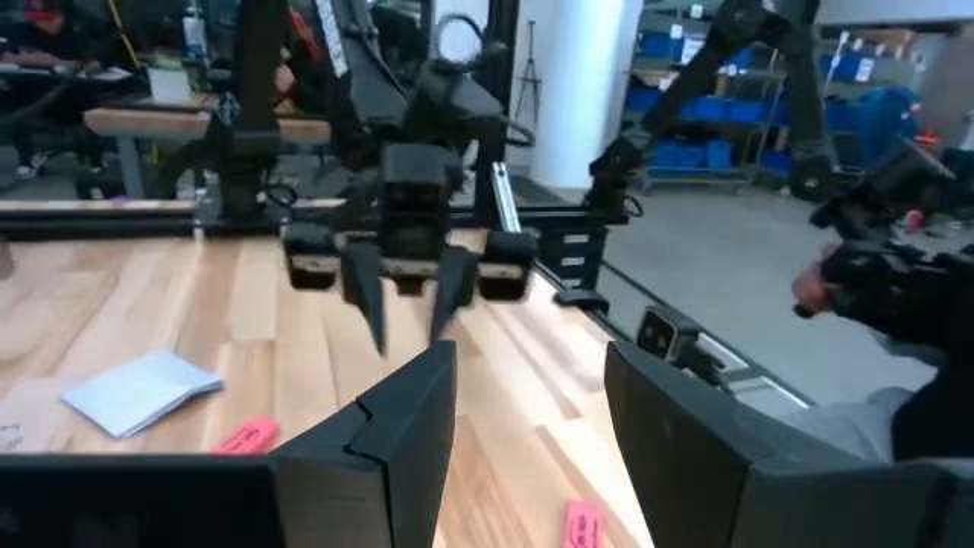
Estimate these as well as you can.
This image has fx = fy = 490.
Looking at the image, is the small pink rectangular eraser at (x=583, y=516) situated on the gripper's left or right?
Right.

tcp to the small pink rectangular eraser at (x=583, y=516) along the approach axis, how far
Roughly is fine.
0.12 m.

